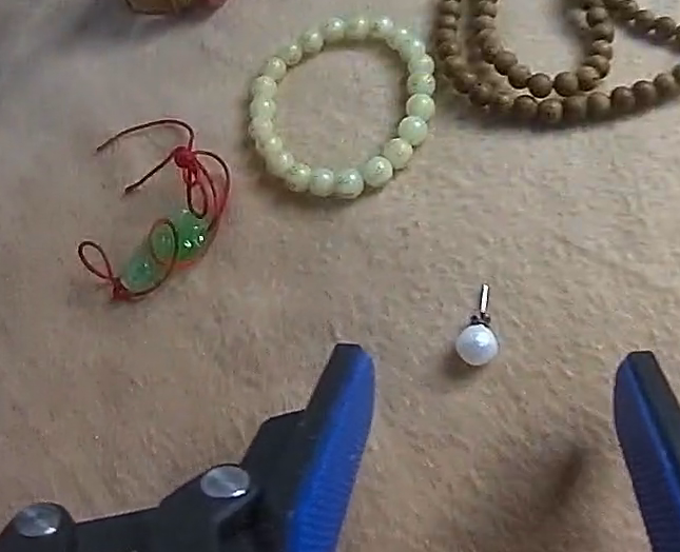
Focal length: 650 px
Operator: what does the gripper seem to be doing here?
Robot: Picking up a piece of jewelry
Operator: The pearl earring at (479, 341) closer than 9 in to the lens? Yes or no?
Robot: yes
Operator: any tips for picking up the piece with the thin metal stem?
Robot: Close the jaws slowly and grip it lightly, since it's small and the round part could slip or get scratched.
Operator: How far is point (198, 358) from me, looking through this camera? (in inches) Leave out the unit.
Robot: 6.5
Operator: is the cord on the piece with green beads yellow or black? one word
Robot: Red
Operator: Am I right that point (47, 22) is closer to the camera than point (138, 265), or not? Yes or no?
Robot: no
